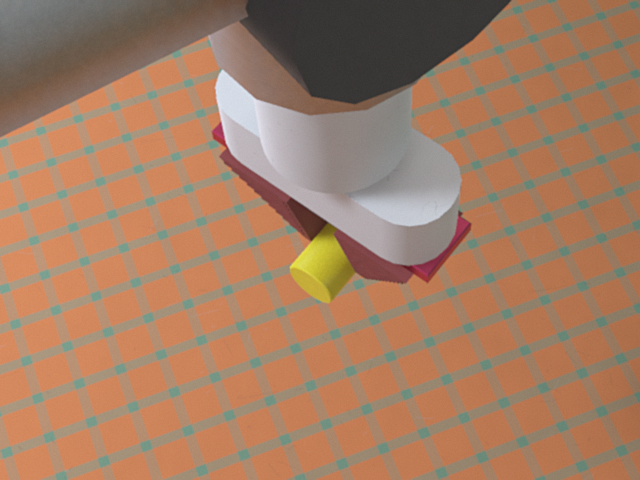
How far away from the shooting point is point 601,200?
0.672m

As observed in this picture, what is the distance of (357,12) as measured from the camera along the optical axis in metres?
0.253

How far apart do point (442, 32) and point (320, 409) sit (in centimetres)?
36.1

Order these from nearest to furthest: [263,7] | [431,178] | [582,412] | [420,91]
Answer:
[263,7], [431,178], [582,412], [420,91]

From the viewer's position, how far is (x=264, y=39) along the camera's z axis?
0.863ft

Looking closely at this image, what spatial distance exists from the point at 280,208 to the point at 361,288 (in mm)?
215

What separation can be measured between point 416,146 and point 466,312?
0.870 feet

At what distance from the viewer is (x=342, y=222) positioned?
1.325ft

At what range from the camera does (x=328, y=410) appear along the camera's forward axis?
2.040 feet

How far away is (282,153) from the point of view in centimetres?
37.1

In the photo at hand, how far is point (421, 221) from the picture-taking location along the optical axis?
38.0 centimetres

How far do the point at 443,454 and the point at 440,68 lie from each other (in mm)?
222

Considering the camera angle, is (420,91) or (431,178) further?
(420,91)

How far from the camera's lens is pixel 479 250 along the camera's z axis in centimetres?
66.0

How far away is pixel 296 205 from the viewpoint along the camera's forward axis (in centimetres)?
43.2

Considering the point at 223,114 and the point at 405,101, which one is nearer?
the point at 405,101

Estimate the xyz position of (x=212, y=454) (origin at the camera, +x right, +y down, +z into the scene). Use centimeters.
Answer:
(-5.1, 10.3, 61.2)

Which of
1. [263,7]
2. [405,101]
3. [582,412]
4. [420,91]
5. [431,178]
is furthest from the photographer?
[420,91]

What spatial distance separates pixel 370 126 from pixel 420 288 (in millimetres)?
305

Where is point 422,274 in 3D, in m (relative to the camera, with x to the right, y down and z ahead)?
(0.032, 0.011, 0.403)

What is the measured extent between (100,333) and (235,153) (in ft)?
0.811

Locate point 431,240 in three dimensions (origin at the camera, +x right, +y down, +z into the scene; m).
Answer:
(0.034, 0.000, 0.391)
